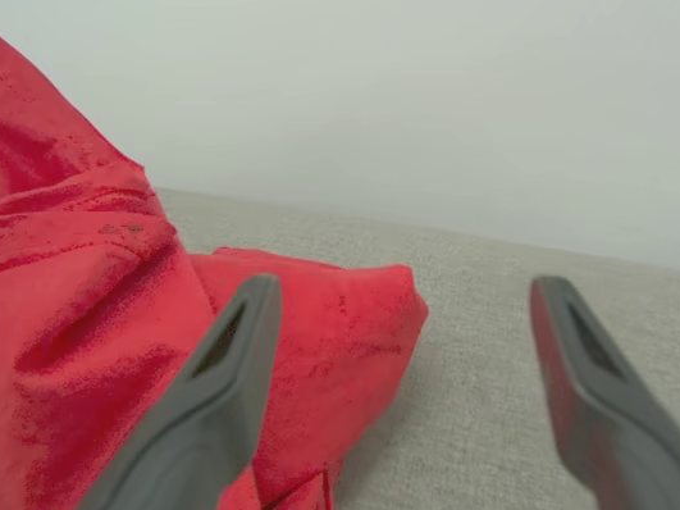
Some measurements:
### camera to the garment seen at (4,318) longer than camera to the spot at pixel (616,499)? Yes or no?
yes

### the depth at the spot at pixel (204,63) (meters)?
0.639

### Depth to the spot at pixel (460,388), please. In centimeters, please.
27.3

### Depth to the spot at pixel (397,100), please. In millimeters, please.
584

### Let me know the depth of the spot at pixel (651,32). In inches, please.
19.1

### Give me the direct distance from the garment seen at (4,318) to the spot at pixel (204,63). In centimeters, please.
50.0

